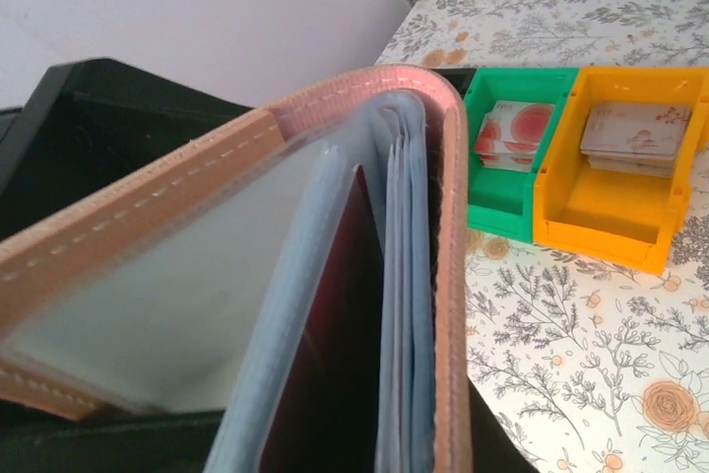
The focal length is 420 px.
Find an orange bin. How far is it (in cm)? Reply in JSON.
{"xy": [607, 214], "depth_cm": 43.3}
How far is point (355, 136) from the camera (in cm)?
7.6
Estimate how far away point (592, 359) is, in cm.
39.0
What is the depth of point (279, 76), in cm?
67.2
